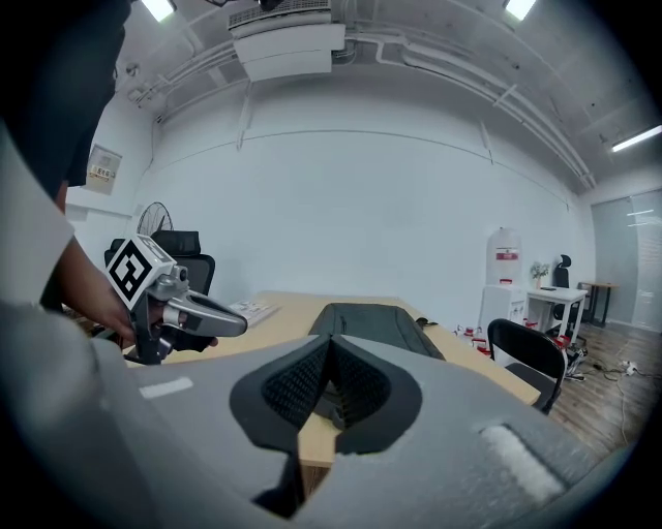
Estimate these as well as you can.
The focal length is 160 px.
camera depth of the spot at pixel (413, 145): 1.030 meters
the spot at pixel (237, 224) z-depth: 1.133 meters
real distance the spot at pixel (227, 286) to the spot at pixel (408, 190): 1.614 meters
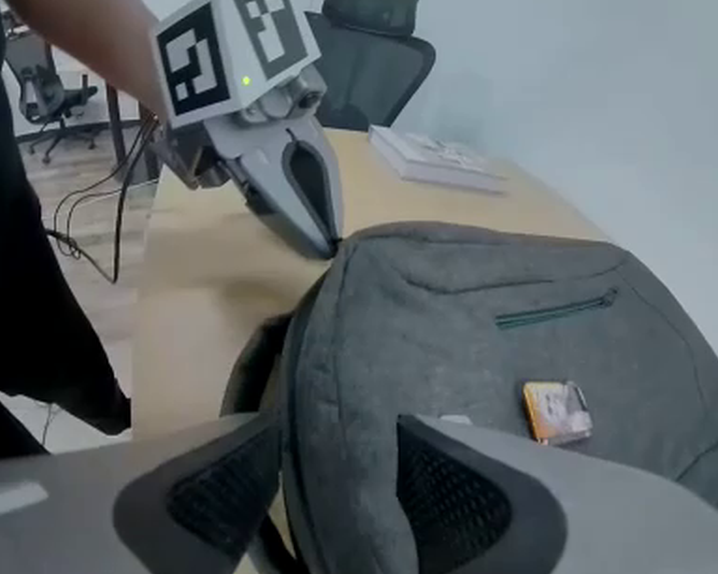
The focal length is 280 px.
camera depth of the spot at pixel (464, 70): 0.932 meters
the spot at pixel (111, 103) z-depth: 1.055 meters
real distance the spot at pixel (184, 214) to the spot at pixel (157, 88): 0.144 meters
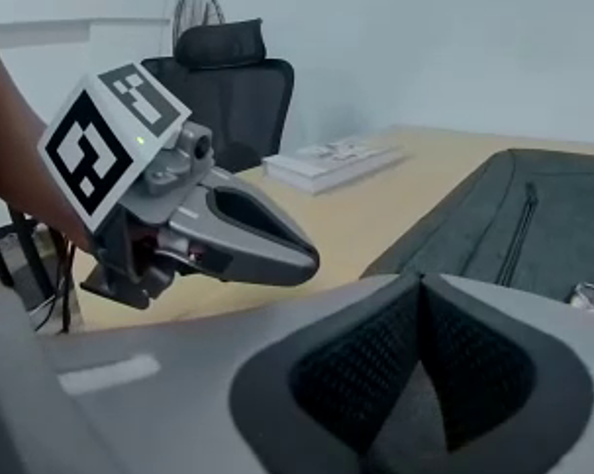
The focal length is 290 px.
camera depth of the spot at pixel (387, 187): 0.505 meters
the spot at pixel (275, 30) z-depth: 1.269 meters
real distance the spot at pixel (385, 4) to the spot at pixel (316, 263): 1.030 meters
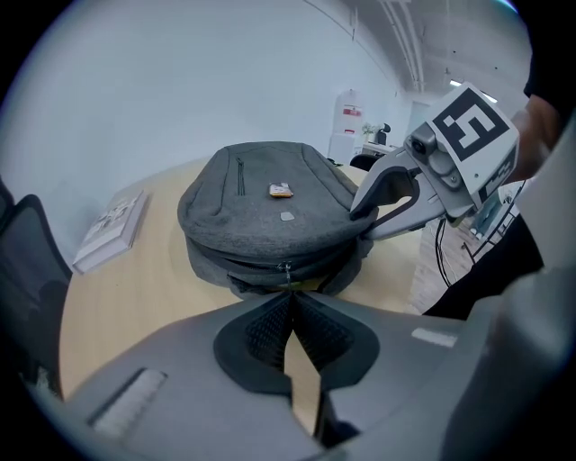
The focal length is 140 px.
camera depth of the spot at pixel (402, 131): 2.768 meters
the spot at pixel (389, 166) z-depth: 0.141 meters
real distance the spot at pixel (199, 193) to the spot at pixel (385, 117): 3.233 meters
